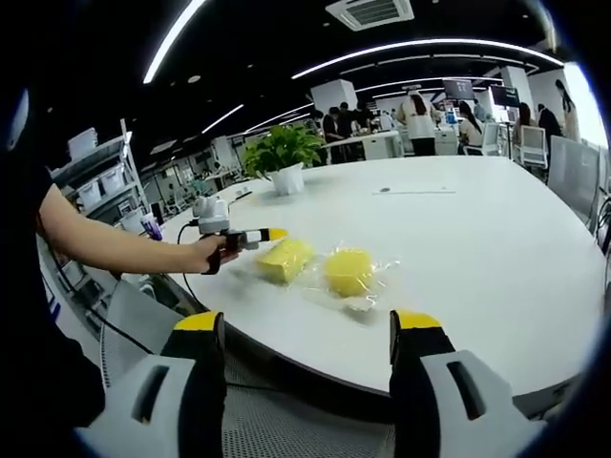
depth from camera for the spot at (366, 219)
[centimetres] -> That's 50.1 centimetres.
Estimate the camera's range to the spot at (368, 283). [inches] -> I'd estimate 11.2 inches.
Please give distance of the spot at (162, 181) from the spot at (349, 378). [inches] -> Around 269.2 inches, point to point.
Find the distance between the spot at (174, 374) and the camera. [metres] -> 0.047 metres from the camera.
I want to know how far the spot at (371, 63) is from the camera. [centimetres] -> That's 371.8 centimetres.
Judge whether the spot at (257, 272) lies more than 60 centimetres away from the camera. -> No.
